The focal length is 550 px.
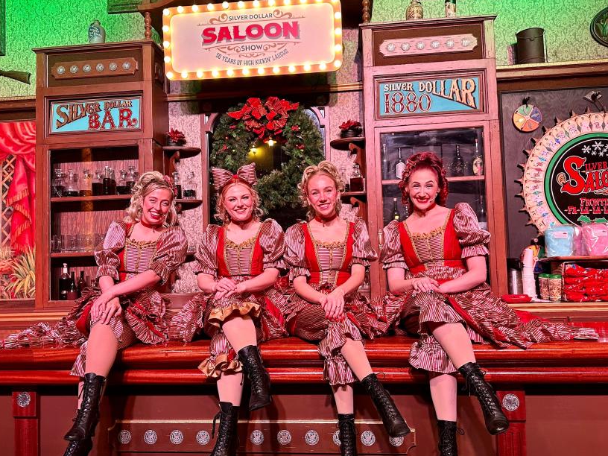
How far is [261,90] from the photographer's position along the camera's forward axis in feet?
15.3

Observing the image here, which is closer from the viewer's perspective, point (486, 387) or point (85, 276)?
point (486, 387)

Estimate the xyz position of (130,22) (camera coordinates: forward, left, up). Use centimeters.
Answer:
(504, 161, 189)

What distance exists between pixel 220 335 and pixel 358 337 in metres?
0.59

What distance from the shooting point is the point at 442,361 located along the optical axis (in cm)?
215

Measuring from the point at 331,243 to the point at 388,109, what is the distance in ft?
5.95

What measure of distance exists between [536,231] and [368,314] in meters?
2.54

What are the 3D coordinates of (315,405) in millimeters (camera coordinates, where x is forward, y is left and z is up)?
(2313, -49, -750)

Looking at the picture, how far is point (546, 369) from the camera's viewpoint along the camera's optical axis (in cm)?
217

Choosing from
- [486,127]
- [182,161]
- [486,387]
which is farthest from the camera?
[182,161]

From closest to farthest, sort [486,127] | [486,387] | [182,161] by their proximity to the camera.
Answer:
[486,387]
[486,127]
[182,161]

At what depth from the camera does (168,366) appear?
7.62 ft

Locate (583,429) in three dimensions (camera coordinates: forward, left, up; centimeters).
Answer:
(220, -112, -81)

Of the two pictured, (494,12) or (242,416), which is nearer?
(242,416)

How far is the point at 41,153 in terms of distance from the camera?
4395mm

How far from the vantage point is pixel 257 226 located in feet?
9.29

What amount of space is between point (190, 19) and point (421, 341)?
3161 mm

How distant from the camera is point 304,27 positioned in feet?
13.6

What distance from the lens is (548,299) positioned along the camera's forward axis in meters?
4.12

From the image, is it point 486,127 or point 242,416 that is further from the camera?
point 486,127

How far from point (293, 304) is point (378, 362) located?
551mm

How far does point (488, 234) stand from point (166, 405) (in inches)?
64.0

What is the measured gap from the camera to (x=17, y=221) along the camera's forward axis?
487 centimetres
